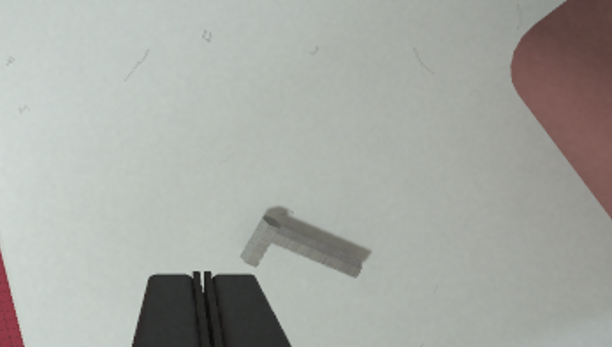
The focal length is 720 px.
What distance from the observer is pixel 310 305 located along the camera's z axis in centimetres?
23.5

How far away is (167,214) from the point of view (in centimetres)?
21.1

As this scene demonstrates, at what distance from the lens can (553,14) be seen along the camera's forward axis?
207 mm

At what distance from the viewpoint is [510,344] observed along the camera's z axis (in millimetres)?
256

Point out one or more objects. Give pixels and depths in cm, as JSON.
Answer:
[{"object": "hex key", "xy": [296, 245], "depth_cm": 21.8}]

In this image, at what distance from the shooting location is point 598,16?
194 millimetres

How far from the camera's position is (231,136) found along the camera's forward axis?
205 millimetres

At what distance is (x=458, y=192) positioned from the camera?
8.98 inches
